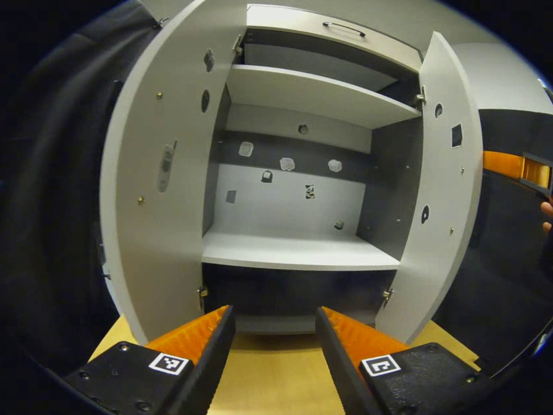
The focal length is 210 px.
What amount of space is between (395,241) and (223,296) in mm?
457

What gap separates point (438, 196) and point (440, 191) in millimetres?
11

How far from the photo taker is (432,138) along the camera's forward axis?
34.9 centimetres

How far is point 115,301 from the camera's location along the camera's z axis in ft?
2.08

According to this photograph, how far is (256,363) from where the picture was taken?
0.35 meters

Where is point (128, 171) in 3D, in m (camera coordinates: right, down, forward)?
(-0.096, -0.028, 0.111)

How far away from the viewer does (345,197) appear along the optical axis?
0.65m

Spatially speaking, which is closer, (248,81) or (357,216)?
(248,81)

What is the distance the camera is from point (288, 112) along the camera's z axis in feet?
1.97

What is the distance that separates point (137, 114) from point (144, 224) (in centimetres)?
9.3

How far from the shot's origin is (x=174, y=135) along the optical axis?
174 mm

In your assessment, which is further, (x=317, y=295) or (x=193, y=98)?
(x=317, y=295)

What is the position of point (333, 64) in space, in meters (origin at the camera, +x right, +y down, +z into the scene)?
(0.169, -0.504, 0.490)

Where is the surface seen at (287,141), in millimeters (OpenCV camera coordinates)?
(31, -231, 615)

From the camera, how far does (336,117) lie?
59.4cm

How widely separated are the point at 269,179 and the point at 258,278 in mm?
342

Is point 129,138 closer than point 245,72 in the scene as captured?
Yes

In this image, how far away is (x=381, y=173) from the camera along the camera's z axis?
0.56 meters

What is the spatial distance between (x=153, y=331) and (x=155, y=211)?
0.13 metres

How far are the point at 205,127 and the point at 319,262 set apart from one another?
0.33 metres

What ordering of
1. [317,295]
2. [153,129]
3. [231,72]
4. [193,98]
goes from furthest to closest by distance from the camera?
[317,295], [231,72], [193,98], [153,129]

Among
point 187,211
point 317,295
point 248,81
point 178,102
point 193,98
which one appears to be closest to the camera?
point 178,102

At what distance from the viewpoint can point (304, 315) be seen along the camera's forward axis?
0.43 metres
